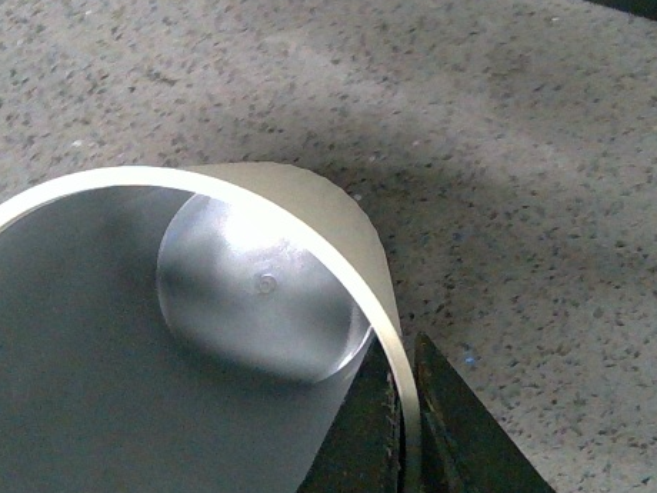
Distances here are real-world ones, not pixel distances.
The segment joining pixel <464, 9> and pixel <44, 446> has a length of 17 cm.
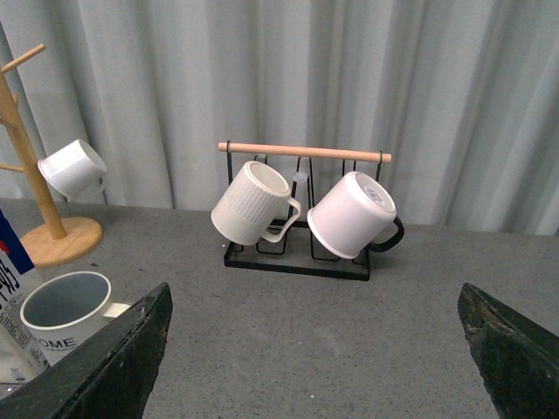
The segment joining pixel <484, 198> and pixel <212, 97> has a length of 53 cm.
